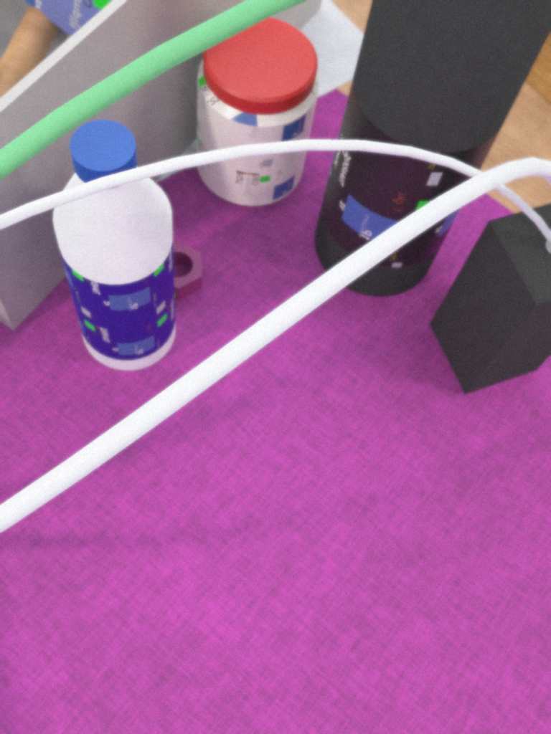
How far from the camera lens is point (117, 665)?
0.453 m

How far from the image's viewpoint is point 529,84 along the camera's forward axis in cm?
156.6

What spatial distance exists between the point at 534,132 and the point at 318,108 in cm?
102.0

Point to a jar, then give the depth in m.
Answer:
(256, 108), 0.499 m

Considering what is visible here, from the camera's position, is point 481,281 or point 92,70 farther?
point 481,281

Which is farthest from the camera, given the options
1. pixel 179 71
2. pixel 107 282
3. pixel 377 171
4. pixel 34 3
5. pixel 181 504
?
pixel 34 3

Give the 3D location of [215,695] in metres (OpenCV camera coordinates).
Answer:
(-0.033, 0.183, 0.451)

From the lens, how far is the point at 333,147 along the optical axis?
1.009 feet

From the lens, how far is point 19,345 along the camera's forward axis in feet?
1.733

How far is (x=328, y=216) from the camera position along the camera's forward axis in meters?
0.533

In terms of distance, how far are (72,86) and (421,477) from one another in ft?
1.020

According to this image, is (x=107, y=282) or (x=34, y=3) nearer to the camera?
(x=107, y=282)

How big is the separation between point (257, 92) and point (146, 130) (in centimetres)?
8.5

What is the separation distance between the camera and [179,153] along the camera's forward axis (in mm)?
600

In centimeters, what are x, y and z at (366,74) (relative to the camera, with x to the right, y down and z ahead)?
(4.7, -15.2, 41.9)

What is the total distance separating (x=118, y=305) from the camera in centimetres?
45.0

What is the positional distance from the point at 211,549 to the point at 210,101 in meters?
0.279

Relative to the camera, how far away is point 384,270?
538 mm
